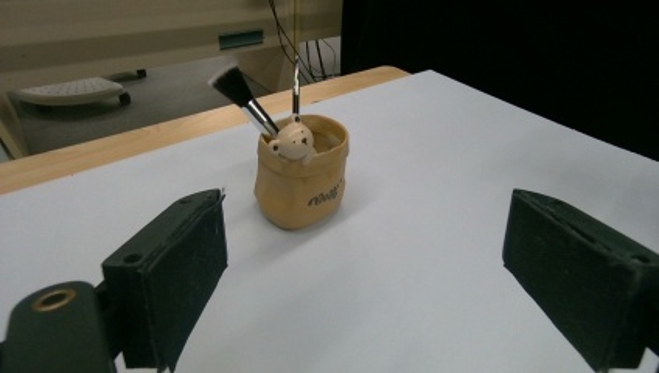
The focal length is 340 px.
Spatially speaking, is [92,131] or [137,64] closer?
[137,64]

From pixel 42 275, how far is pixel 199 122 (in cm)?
28.1

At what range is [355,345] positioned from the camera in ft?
0.748

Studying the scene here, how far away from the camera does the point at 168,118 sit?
5.366 feet

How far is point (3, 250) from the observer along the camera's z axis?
267 millimetres

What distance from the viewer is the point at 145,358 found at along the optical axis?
0.213ft

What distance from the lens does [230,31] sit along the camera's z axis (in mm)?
1445

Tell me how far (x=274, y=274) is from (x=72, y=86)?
1.838m

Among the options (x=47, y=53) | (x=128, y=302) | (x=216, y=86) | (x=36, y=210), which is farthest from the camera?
(x=47, y=53)

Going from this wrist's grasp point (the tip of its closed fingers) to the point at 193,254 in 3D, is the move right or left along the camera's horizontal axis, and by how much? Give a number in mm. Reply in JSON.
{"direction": "left", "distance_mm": 41}

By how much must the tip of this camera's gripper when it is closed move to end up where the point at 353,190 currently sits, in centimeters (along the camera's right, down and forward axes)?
(1.5, -0.4, 24.3)

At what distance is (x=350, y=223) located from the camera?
0.318 m

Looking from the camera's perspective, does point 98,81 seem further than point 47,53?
Yes

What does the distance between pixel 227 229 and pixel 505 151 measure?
14.20 inches

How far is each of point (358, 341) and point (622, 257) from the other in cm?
19.6

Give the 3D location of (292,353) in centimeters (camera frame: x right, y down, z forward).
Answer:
(-2.4, 10.9, 22.1)

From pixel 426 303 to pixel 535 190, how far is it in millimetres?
218

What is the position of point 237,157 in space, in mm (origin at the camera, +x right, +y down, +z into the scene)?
(-106, -33, 386)

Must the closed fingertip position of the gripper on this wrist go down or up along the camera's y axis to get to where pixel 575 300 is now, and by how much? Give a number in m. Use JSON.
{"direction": "down", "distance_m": 0.017}

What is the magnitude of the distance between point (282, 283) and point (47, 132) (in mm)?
1746

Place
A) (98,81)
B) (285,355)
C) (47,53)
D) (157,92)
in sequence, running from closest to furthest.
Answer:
1. (285,355)
2. (47,53)
3. (98,81)
4. (157,92)

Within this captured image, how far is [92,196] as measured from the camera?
320 mm

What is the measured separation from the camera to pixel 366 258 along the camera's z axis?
0.941ft

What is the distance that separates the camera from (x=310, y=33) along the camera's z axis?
66.39 inches

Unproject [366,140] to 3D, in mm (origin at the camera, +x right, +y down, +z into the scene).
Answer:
(46, -60, 437)

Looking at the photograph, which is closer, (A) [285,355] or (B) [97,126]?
(A) [285,355]

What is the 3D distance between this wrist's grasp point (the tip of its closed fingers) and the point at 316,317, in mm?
156
